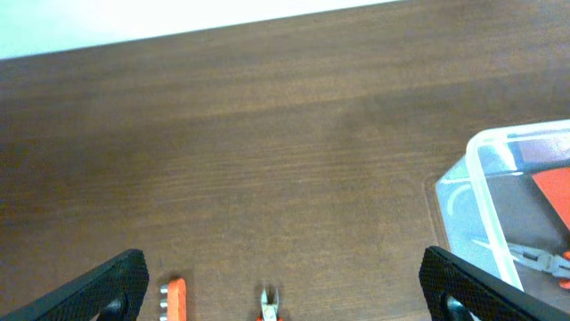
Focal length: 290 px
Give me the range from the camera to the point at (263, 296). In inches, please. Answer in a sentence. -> The depth is 11.2in.
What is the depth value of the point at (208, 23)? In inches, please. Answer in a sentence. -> It's 16.2in away.
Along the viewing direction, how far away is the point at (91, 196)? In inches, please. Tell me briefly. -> Somewhere near 13.5in.
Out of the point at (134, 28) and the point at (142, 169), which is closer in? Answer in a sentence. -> It's the point at (142, 169).
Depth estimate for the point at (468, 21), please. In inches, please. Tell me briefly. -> 14.8in, roughly.
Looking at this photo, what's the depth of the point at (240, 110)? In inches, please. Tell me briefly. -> Looks like 14.3in.
